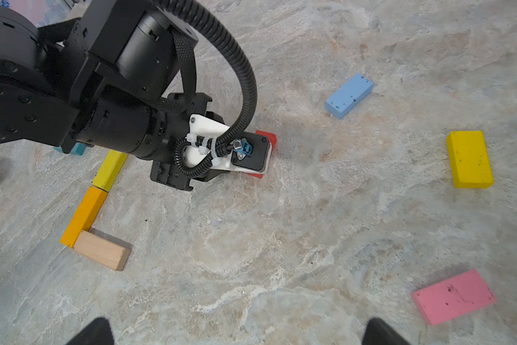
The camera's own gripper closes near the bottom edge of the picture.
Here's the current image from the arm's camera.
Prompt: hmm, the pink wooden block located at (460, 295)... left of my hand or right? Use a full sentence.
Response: In the photo, the pink wooden block located at (460, 295) is found to the right of the gripper.

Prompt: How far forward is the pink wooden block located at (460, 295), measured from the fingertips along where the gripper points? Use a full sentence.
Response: Projected onto the approach axis, the distance from the fingertips to the pink wooden block located at (460, 295) comes to 122 mm.

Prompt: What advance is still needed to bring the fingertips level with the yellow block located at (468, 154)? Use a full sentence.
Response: Along the gripper's pointing direction, the yellow block located at (468, 154) lies ahead of the fingertips by 220 mm.

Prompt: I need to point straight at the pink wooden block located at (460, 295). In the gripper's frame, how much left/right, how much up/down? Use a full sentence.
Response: Aligning the claw with the pink wooden block located at (460, 295) in gripper coordinates takes 209 mm right and 118 mm down.

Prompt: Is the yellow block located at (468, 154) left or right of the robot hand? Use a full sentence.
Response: The yellow block located at (468, 154) lies to the gripper's right.

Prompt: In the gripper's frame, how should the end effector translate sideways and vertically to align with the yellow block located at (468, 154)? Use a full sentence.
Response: The alignment correction needed for the yellow block located at (468, 154) in the gripper frame is 254 mm right and 22 mm down.

